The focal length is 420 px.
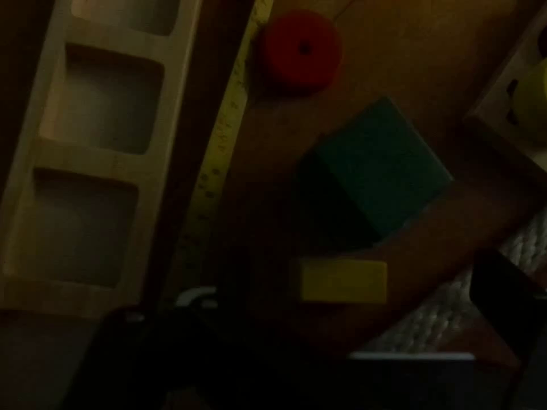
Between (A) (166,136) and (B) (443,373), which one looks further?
(A) (166,136)

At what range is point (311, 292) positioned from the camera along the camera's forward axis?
14.8 centimetres

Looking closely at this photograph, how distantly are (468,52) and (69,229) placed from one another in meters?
0.200

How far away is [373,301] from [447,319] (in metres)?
0.040

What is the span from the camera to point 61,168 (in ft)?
0.516

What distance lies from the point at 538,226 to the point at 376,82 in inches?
3.84

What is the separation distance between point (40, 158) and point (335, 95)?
4.91 inches

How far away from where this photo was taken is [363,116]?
0.411ft

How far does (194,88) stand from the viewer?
18.3 cm

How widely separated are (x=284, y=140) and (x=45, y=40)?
0.353 ft

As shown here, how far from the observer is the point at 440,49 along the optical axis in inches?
8.05

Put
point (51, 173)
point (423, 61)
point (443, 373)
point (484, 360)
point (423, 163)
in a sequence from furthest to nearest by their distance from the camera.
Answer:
point (423, 61) → point (484, 360) → point (51, 173) → point (423, 163) → point (443, 373)

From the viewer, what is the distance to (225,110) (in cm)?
17.6

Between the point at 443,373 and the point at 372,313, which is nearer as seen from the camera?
the point at 443,373

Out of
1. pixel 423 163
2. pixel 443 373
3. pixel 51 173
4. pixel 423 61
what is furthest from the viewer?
pixel 423 61

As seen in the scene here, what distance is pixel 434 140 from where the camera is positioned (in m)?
0.195

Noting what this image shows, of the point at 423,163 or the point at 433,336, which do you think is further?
the point at 433,336

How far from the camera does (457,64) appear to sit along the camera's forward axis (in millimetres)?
204

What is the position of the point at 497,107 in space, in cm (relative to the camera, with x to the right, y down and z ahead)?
(10.3, -4.5, 19.1)

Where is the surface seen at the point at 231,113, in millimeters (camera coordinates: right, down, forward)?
(-18, -39, 179)

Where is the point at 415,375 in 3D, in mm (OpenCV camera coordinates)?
(30, 37, 89)

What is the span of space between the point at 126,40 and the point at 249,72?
51 millimetres

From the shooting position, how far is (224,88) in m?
0.185
